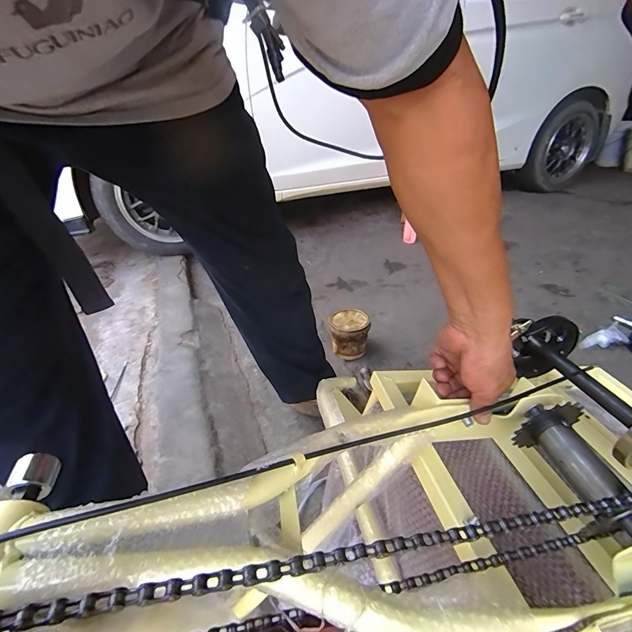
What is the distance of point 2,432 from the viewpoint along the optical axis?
0.374 m

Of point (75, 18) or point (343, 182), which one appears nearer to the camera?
point (75, 18)

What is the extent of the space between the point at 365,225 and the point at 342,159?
0.698 meters

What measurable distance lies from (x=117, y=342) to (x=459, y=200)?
1.128 meters

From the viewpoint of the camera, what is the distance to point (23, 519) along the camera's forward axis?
22.5 centimetres

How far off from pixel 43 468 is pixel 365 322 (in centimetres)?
83.5

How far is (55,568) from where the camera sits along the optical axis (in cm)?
20.5

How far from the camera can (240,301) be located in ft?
1.892

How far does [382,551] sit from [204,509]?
5.07 inches

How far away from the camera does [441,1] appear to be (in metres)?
0.174

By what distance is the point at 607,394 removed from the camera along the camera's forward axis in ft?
1.356

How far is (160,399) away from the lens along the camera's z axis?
846 millimetres

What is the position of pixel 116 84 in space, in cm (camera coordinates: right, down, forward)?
(-19.2, -22.2, 32.5)

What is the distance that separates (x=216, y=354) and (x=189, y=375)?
6.07 inches

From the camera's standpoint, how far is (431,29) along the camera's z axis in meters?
0.181

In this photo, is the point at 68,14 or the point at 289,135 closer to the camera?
the point at 68,14

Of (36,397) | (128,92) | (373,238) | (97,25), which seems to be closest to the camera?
(97,25)

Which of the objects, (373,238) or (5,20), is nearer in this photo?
(5,20)

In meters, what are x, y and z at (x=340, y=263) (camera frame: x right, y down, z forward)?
(0.114, -0.241, 1.557)

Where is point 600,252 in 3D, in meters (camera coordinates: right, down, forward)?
(1.272, -0.284, 1.518)

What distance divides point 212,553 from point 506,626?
0.651 ft

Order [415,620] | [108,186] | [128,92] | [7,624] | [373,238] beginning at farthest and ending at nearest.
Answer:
1. [373,238]
2. [108,186]
3. [128,92]
4. [415,620]
5. [7,624]

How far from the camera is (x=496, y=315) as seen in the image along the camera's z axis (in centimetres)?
30.9
